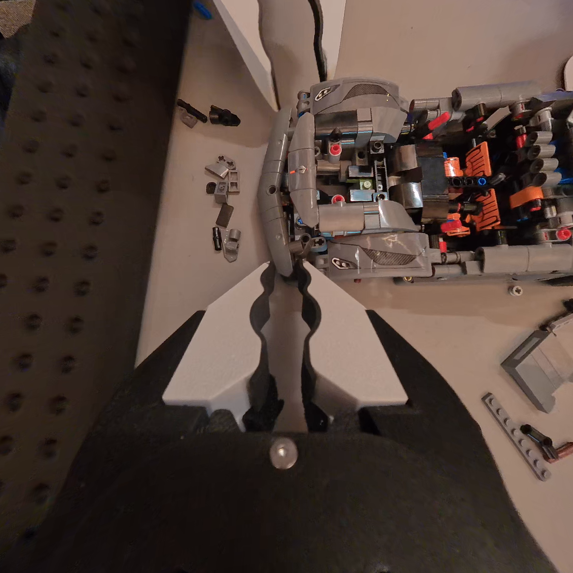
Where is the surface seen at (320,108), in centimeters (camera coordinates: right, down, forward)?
(2.1, -10.9, 14.7)

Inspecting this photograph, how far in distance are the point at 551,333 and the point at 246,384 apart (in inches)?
8.83

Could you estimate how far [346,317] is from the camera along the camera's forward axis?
0.091 metres

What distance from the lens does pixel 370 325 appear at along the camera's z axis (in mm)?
88

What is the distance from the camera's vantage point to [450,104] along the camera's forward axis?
15.6cm

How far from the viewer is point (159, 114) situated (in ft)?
0.557

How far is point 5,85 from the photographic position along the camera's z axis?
242 millimetres

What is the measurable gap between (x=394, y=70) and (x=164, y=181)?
211 mm

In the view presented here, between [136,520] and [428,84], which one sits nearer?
[136,520]

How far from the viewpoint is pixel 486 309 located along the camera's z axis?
0.180 meters

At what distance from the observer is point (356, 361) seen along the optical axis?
2.91 inches

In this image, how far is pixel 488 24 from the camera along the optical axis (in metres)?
0.216

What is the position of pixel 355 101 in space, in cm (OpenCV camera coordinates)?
(4.1, -11.0, 14.3)

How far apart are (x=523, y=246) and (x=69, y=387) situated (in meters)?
0.270

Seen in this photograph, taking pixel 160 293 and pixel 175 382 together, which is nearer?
pixel 175 382

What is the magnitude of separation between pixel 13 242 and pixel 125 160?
8.2cm

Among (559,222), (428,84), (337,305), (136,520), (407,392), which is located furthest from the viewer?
(428,84)
